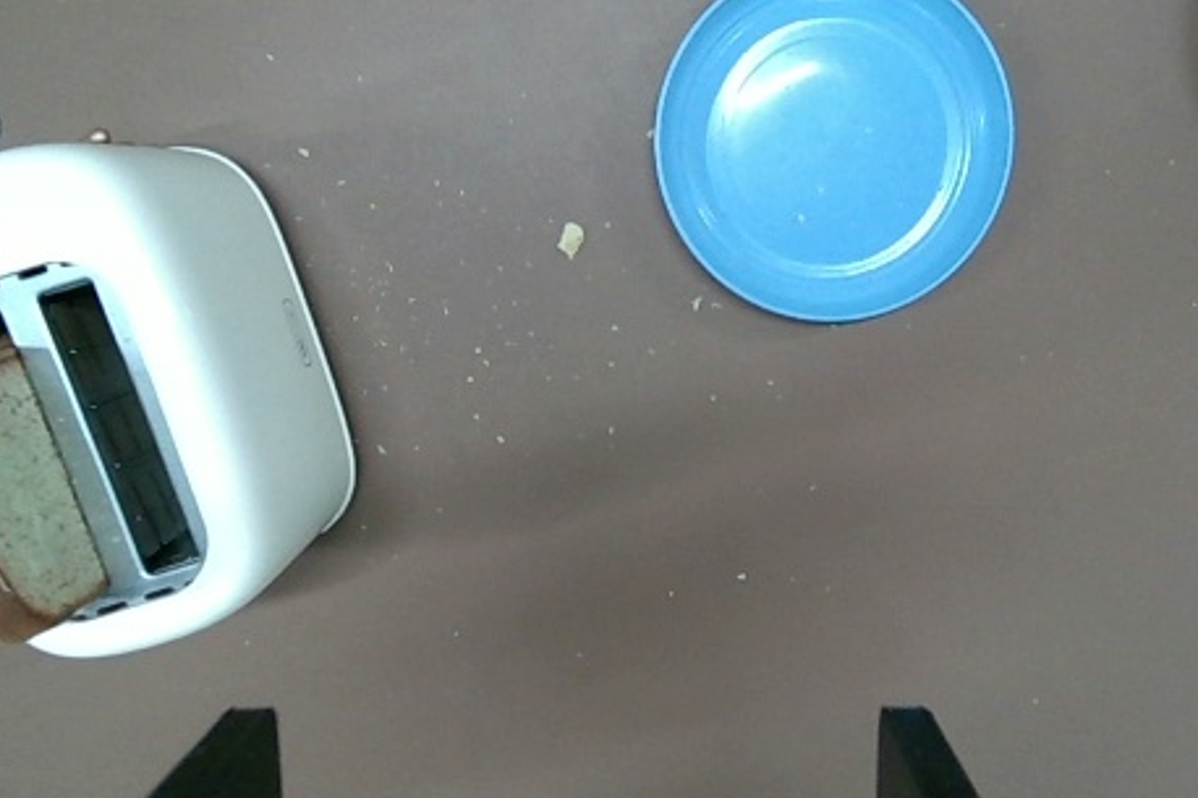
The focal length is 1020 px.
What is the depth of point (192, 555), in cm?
44.7
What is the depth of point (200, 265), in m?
0.45
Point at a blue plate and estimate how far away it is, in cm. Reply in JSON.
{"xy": [833, 113], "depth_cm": 56.7}
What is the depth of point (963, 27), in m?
0.55
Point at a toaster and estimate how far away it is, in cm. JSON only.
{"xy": [129, 262], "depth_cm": 41.7}
